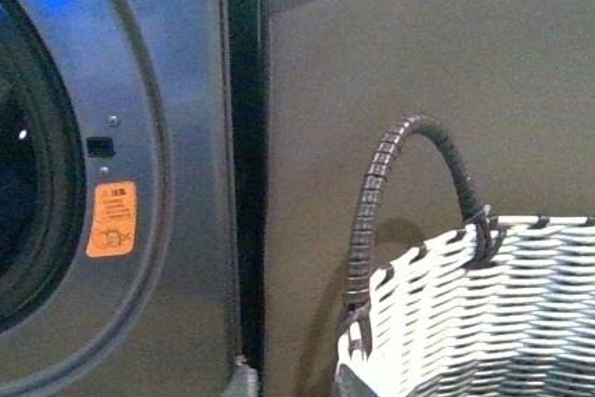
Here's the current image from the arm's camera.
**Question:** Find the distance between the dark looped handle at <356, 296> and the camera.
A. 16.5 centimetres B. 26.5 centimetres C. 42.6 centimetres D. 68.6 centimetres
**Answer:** B.

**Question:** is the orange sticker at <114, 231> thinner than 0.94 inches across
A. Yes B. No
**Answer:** B.

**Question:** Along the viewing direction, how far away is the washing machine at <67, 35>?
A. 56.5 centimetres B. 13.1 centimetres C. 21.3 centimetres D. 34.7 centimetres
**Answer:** D.

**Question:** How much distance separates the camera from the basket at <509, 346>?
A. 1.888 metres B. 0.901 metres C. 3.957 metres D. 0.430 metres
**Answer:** D.

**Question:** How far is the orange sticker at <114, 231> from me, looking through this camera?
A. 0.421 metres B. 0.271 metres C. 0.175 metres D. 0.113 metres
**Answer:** A.

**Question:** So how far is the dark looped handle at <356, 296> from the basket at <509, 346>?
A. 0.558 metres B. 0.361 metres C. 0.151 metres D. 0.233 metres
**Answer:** D.

